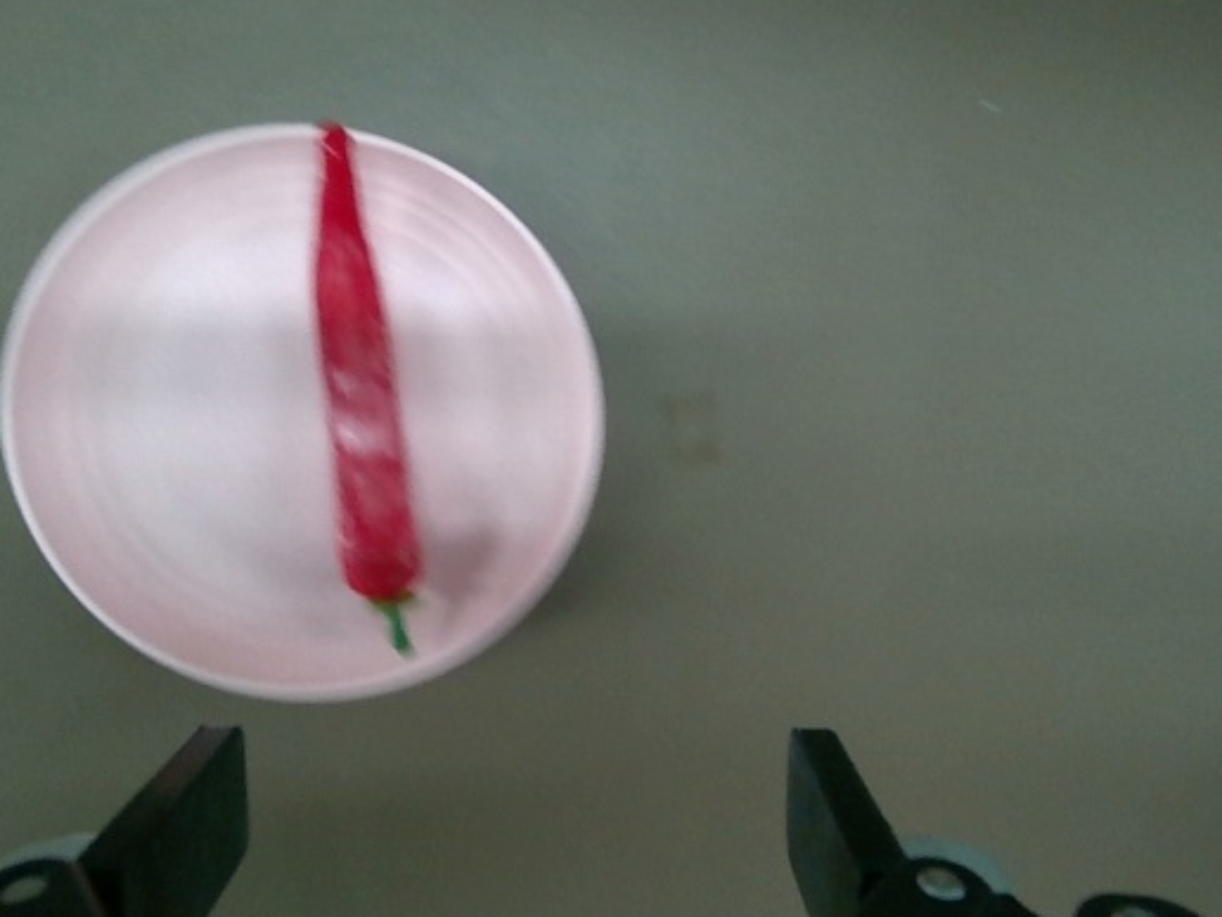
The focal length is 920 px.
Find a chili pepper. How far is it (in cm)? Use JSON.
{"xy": [358, 394], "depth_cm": 32.5}
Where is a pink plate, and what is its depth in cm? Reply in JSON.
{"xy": [121, 418], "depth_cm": 31.7}
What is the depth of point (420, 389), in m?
0.332
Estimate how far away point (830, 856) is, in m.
0.123
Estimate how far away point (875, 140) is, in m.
0.351
